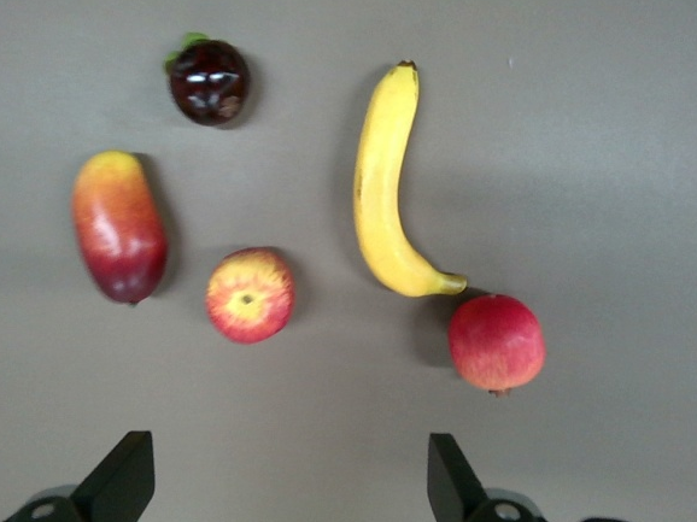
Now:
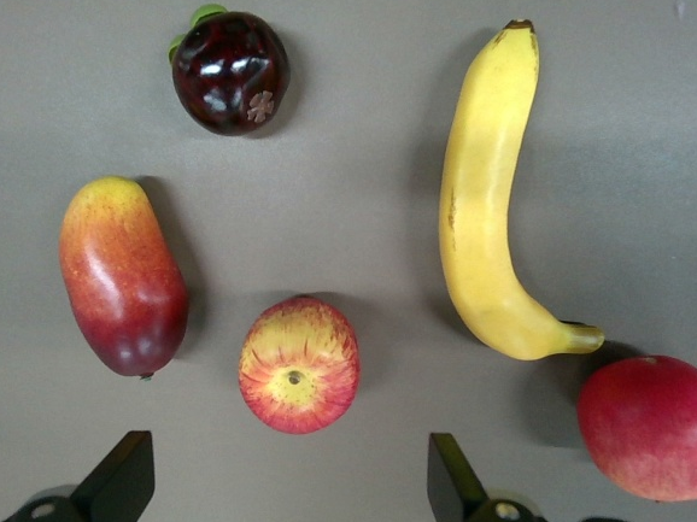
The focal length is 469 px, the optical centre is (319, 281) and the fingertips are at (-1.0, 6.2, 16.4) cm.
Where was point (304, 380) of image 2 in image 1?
[253, 301]
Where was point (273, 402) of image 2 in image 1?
[230, 317]
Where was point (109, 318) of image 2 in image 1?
[108, 255]
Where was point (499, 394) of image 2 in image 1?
[396, 325]
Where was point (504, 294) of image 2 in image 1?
[395, 247]
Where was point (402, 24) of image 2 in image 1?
[330, 56]
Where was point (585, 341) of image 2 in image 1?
[453, 285]
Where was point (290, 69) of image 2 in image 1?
[251, 81]
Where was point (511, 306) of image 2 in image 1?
[400, 256]
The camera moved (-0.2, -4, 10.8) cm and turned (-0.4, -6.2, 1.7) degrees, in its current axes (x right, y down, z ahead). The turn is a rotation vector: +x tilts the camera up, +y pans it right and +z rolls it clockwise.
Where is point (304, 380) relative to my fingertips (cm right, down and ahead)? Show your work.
In image 1: (253, 301)
Lens distortion: small
With the camera's turn undone = (253, 301) rotated by (0.4, 6.2, -1.7) degrees = (305, 299)
Disparity in y = 299 − 380 = -81 px
Pixels from centre = 299 − 281 = 18 px
Depth = (focal length × move down − pixels from centre × move ahead) / disparity = (469 × (-4) − 18 × 10.8) / (-81) = (-1876 − 194.4) / (-81) = -2070.4 / (-81) = 25.6 cm
Right of the camera = (x − centre x) × depth / focal length = (304 − 319) × 25.6 / 469 = -0.8 cm
Down from the camera = (y − centre y) × depth / focal length = (380 − 281) × 25.6 / 469 = 5.4 cm
From the fingertips = (right, down, depth) − fingertips = (-0.8, 5.4, 25.6) − (-1.0, 6.2, 16.4) = (0.2, -0.8, 9.2) cm
Between the fingers? no
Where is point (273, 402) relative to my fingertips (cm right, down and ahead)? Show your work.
In image 1: (230, 317)
Lens distortion: small
With the camera's turn undone = (230, 317) rotated by (0.4, 6.2, -1.7) degrees = (283, 315)
Disparity in y = 315 − 402 = -87 px
Pixels from centre = 315 − 281 = 34 px
Depth = (focal length × move down − pixels from centre × move ahead) / disparity = (469 × (-4) − 34 × 10.8) / (-87) = (-1876 − 367.2) / (-87) = -2243.2 / (-87) = 25.8 cm
Right of the camera = (x − centre x) × depth / focal length = (273 − 319) × 25.8 / 469 = -2.5 cm
Down from the camera = (y − centre y) × depth / focal length = (402 − 281) × 25.8 / 469 = 6.7 cm
From the fingertips = (right, down, depth) − fingertips = (-2.5, 6.7, 25.8) − (-1.0, 6.2, 16.4) = (-1.5, 0.5, 9.4) cm
Between the fingers? no
